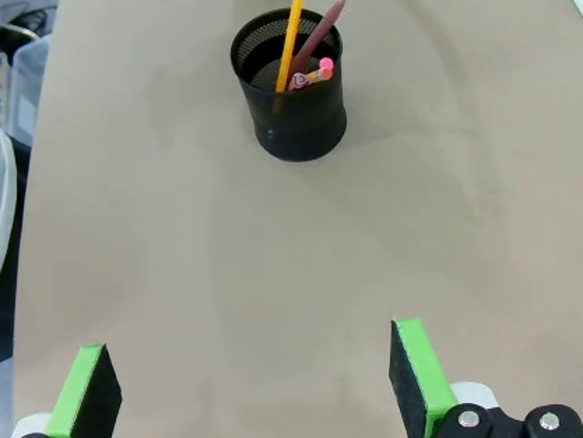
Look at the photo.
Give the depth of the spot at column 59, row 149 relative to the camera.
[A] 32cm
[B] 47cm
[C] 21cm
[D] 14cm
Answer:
[B] 47cm
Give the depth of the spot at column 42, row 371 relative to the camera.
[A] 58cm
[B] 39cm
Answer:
[B] 39cm
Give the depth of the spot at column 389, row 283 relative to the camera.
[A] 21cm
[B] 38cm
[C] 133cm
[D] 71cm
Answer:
[B] 38cm
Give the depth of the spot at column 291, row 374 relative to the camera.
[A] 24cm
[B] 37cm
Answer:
[B] 37cm
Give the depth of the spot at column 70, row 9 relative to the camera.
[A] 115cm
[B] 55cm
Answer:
[B] 55cm
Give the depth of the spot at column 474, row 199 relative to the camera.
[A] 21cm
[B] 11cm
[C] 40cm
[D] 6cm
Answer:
[C] 40cm
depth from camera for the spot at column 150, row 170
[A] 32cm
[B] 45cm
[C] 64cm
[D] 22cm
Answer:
[B] 45cm
